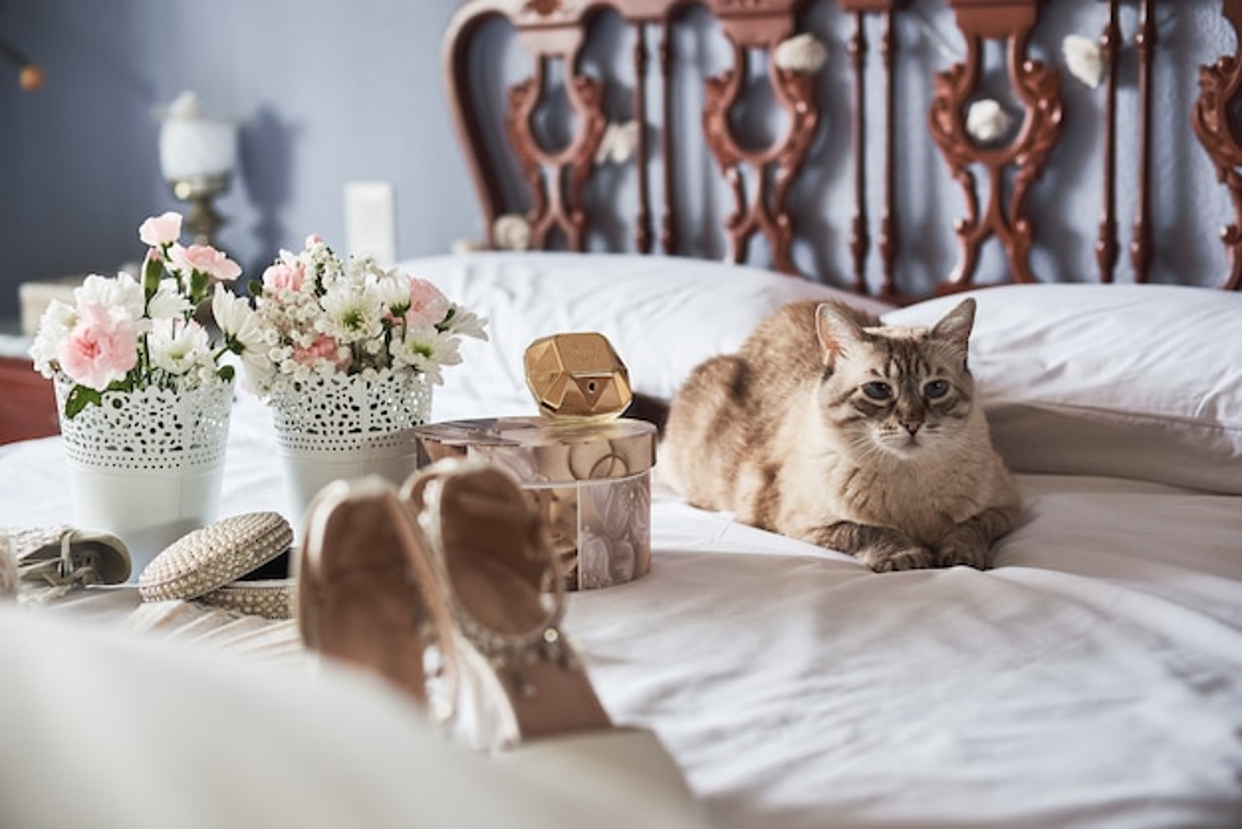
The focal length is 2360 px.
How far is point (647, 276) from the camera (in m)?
2.447
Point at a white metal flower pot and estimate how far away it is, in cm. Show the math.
Location: (147, 463)
Edge pixels: (90, 528), (219, 381)
Apparent size = √((219 − 90)² + (528 − 381)²) = 196 px
Actual size ≈ 15.1 cm
Depth = focal length × actual size / apparent size = 2360 × 15.1 / 196 = 181.8 cm
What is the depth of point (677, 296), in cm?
238.0
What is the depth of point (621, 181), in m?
2.753
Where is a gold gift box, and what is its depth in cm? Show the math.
Location: (570, 484)
Edge pixels: (417, 427), (649, 536)
Apparent size = √((649 − 417)² + (536 − 427)²) = 256 px
Actual size ≈ 19.3 cm
Depth = focal length × actual size / apparent size = 2360 × 19.3 / 256 = 177.9 cm
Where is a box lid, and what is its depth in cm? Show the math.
Location: (544, 447)
Edge pixels: (415, 437), (653, 453)
Apparent size = √((653 − 415)² + (453 − 437)²) = 239 px
Actual size ≈ 18.0 cm
Depth = focal length × actual size / apparent size = 2360 × 18.0 / 239 = 177.7 cm
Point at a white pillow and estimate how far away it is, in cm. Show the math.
Location: (608, 304)
Edge pixels: (405, 268), (885, 304)
Apparent size = √((885 − 405)² + (304 − 268)²) = 481 px
Actual size ≈ 48.7 cm
Depth = focal length × actual size / apparent size = 2360 × 48.7 / 481 = 238.9 cm
